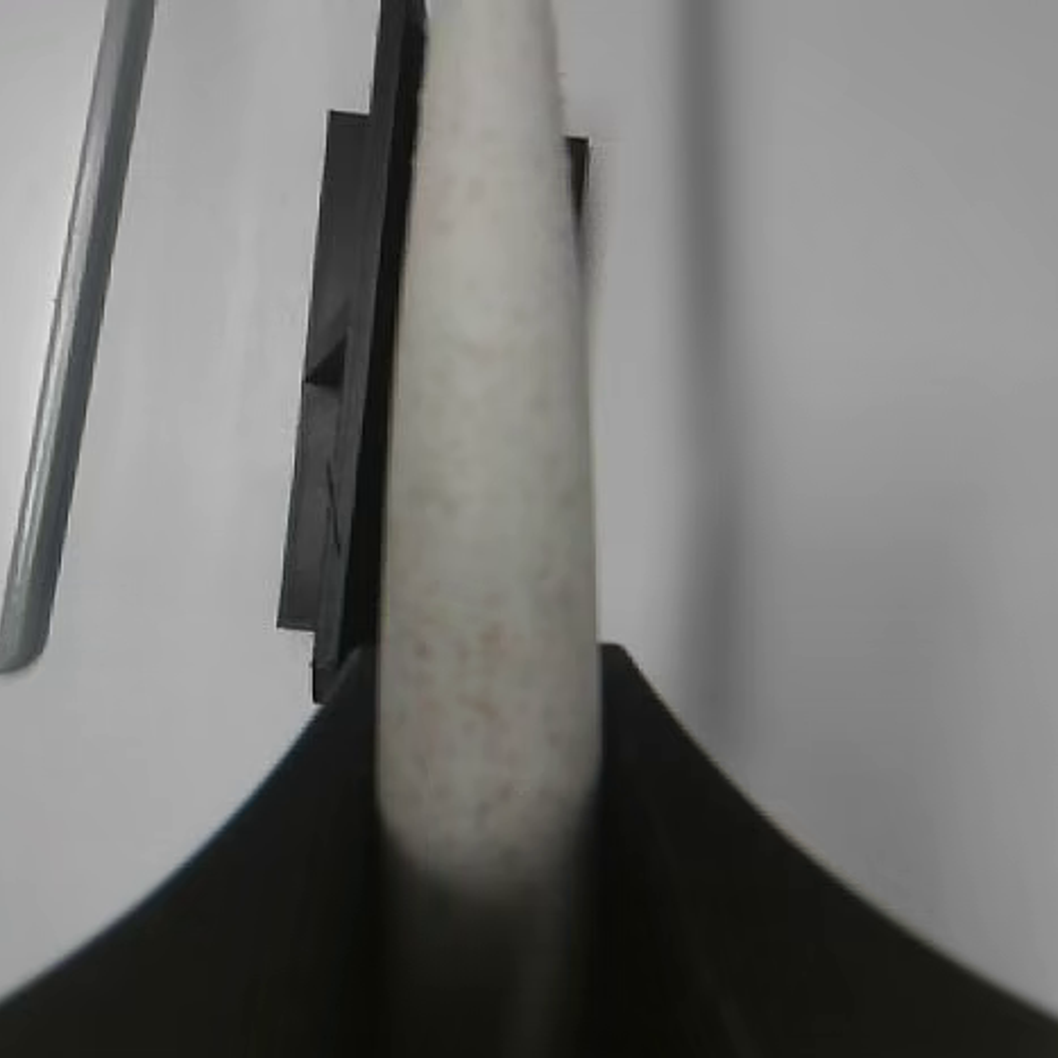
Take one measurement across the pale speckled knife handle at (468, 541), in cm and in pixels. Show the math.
Real size ≈ 1.8 cm
Edges: (386, 541), (592, 541)
Size in pixels = 592 - 386 = 206 px
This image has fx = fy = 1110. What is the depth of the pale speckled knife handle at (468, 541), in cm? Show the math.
Distance = focal length × real size / size in pixels = 1110 × 1.8 / 206 = 9.7 cm
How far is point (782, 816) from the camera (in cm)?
34.7
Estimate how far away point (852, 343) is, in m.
0.35
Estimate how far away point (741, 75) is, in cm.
34.5
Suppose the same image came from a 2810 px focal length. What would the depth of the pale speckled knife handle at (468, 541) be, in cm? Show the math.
Distance = focal length × real size / size in pixels = 2810 × 1.8 / 206 = 24.6 cm
